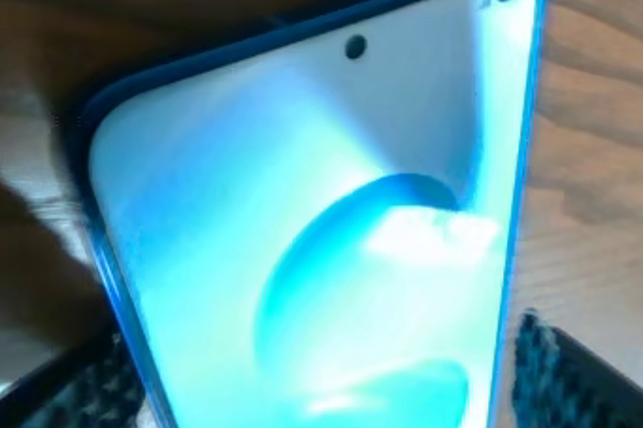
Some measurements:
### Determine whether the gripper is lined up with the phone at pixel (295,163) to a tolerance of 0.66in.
No

